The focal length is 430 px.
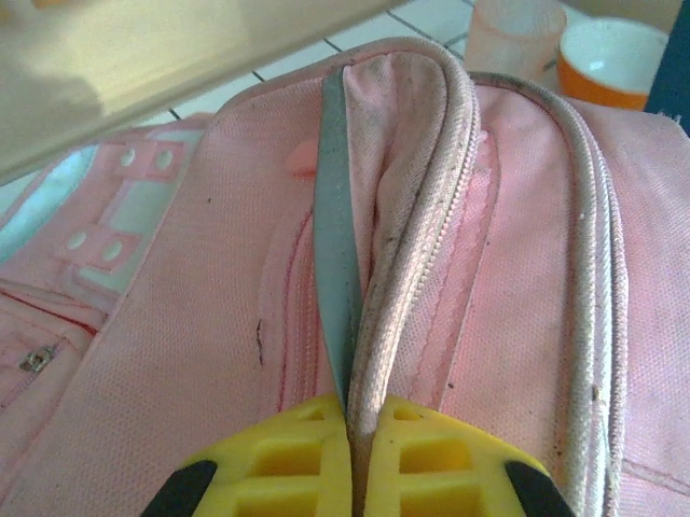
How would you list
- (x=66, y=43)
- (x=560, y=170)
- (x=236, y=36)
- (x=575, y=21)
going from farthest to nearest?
(x=575, y=21) > (x=236, y=36) > (x=66, y=43) > (x=560, y=170)

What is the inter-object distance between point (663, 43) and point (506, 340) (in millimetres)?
469

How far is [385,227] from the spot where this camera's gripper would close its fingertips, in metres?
0.043

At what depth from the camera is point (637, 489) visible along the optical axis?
9.4 cm

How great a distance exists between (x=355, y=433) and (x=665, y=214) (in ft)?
0.369

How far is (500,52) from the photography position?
0.351 m

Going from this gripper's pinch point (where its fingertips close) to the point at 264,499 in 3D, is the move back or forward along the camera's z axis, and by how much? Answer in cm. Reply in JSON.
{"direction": "back", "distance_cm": 3.6}

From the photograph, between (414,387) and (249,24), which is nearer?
(414,387)

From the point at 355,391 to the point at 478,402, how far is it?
0.032 m

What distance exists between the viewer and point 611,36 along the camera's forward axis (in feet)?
1.395

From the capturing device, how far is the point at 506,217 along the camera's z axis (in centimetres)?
12.0

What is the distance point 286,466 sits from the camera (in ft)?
0.232

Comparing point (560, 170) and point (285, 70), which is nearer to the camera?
point (560, 170)

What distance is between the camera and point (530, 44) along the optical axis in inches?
13.45

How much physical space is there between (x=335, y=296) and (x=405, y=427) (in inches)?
1.37

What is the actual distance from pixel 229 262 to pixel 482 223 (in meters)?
0.095

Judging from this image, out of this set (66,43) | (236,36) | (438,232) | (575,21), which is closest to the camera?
(438,232)

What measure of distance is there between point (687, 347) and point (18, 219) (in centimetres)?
34.1

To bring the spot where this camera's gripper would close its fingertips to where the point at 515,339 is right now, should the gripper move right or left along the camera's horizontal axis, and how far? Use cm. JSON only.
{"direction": "right", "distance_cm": 4.0}

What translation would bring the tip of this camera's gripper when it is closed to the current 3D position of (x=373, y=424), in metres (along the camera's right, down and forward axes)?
(0.004, -0.005, -0.018)

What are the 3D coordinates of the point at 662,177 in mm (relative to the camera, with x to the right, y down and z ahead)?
(99, -26, 131)

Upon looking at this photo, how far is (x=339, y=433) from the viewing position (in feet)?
0.235

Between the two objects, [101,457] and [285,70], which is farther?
[285,70]

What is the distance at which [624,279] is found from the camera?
10.7 cm

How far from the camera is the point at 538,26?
1.181 feet

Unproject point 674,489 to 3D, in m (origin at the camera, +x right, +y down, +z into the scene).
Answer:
(0.074, 0.051, 0.094)

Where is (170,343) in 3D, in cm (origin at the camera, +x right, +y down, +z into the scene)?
(-6.3, 3.0, 15.7)
